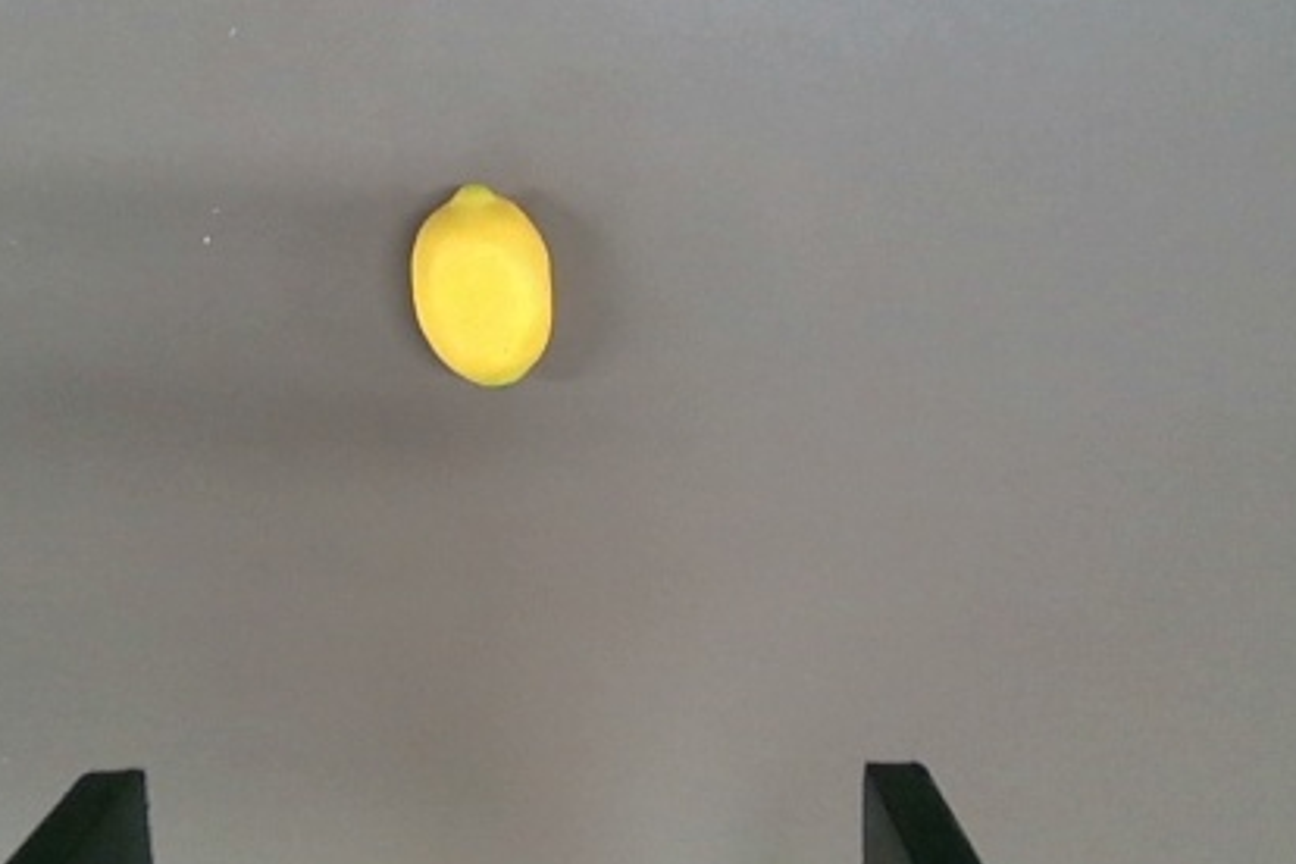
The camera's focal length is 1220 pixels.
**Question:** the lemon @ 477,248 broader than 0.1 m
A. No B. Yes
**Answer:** A

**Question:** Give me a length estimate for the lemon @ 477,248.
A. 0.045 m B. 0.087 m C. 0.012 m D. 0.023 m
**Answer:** B

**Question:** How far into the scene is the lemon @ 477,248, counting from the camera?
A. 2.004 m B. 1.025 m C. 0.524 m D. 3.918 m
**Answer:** C

